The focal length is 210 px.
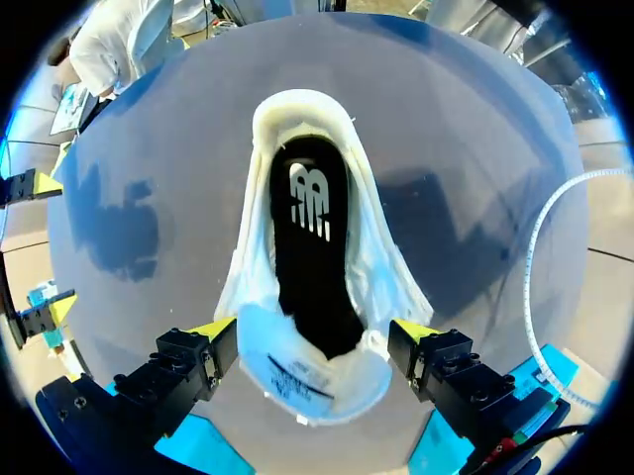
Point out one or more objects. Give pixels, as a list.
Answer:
- shoe (308, 228)

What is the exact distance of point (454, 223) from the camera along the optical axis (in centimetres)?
19.2

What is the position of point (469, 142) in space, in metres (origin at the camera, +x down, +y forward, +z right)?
(-0.118, 0.179, 0.183)

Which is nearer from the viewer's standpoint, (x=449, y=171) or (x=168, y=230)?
(x=449, y=171)

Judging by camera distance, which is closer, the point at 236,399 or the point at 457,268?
the point at 457,268

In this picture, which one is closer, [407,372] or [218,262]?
[407,372]

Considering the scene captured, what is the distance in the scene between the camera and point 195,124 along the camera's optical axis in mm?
190

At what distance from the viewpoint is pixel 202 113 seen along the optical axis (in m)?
0.19

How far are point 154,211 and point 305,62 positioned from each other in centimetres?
25.7

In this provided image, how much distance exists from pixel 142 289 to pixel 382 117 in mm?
378

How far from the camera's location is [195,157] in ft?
0.64

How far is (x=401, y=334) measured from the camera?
88 mm

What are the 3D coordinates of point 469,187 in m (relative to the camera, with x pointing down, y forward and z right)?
(-0.062, 0.186, 0.175)

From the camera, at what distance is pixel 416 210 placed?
19.3 centimetres

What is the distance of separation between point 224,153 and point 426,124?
0.22 meters

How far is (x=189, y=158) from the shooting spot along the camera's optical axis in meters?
0.20

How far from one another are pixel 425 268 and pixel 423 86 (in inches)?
8.49

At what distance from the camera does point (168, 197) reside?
0.662ft
